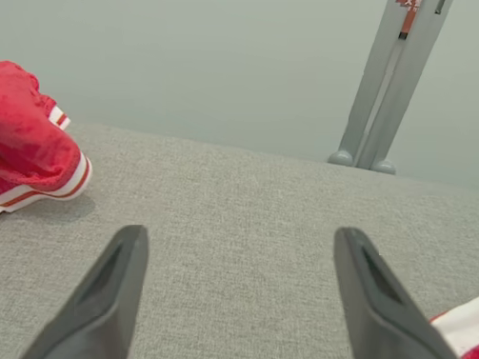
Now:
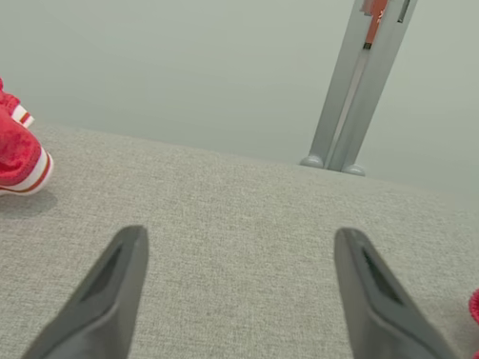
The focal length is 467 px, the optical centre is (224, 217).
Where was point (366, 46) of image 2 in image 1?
[401, 36]
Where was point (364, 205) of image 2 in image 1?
[405, 209]
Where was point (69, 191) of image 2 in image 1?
[107, 195]
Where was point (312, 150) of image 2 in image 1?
[342, 145]
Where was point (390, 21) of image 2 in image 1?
[428, 12]
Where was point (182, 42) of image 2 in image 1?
[211, 34]
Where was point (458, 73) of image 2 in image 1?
out of view
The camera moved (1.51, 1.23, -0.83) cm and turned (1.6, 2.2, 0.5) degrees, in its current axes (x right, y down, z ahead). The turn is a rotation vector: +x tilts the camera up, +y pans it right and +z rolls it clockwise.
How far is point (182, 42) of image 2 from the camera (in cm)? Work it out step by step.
Match in image 1: (211, 34)
Lens distortion: small
With the camera's turn undone = (211, 34) rotated by (-1.6, -2.2, -0.5) degrees = (192, 49)
Disparity in x = 192 − 182 = 10 px
Pixels from centre = 192 − 224 = -32 px
Depth = (focal length × move right − pixels from centre × move ahead) / disparity = (467 × 1.51 − (-32) × (-0.83)) / 10 = (705.17 − 26.56) / 10 = 678.61 / 10 = 67.9 cm
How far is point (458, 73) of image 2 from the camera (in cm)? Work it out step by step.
Match in image 1: out of view, so can't triangulate
Depth by eye ≈ 67.5 cm
